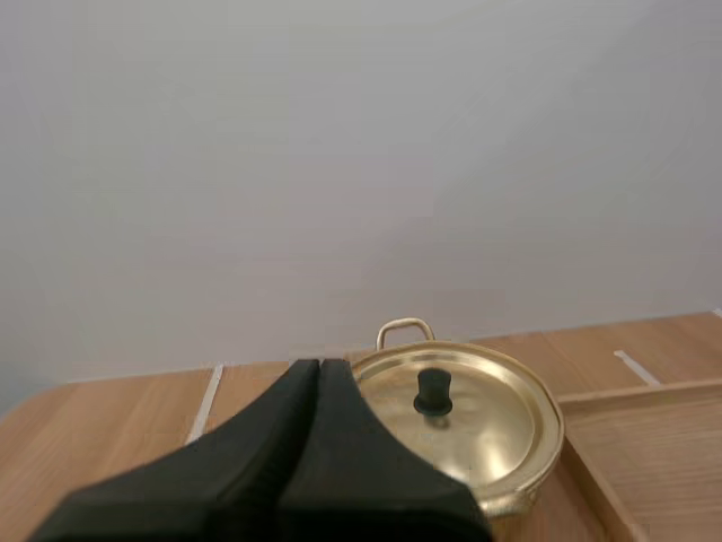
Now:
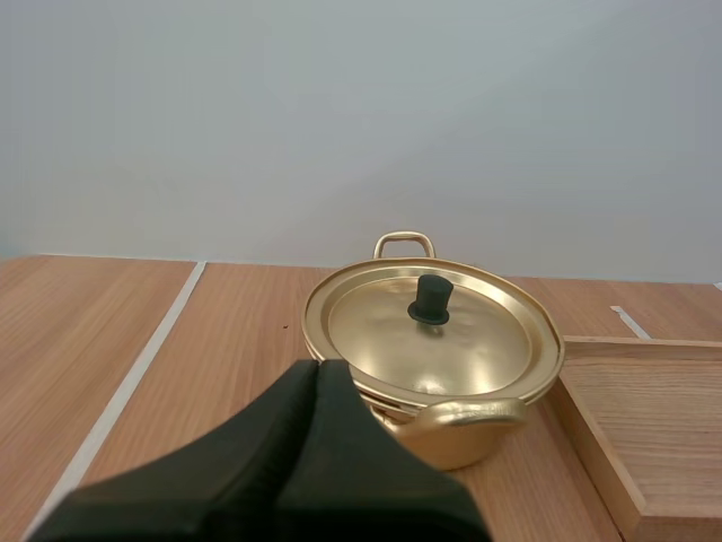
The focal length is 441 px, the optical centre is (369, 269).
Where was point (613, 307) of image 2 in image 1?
[616, 353]
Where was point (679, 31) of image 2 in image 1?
[618, 100]
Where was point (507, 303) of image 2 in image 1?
[506, 378]
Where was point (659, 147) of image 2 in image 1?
[626, 198]
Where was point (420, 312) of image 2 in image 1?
[424, 405]
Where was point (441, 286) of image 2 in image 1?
[440, 378]
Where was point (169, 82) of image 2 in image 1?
[171, 215]
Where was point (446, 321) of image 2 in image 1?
[450, 410]
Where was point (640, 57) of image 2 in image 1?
[589, 126]
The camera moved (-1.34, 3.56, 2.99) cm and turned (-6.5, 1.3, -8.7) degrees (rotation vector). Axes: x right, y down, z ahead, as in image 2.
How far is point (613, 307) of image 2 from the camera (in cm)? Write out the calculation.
Same point in image 1: (616, 353)
Lens distortion: small
Corrected for the turn = (616, 353) rotated by (6.5, -1.3, 8.7) degrees = (587, 336)
Parallax in y = 336 - 307 = 29 px
Pixels from centre = 336 - 269 = 67 px
Depth = (focal length × move down - pixels from centre × move ahead) / parallax = (441 × 3.56 - 67 × 2.99) / 29 = (1569.96 - 200.33) / 29 = 1369.63 / 29 = 47.2 cm
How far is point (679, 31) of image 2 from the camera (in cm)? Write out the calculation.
Same point in image 1: (618, 100)
Lens distortion: small
Corrected for the turn = (618, 100) rotated by (6.5, -1.3, 8.7) degrees = (643, 84)
Parallax in y = 84 - 31 = 53 px
Pixels from centre = 84 - 269 = -185 px
Depth = (focal length × move down - pixels from centre × move ahead) / parallax = (441 × 3.56 - (-185) × 2.99) / 53 = (1569.96 - (-553.15)) / 53 = 2123.11 / 53 = 40.1 cm
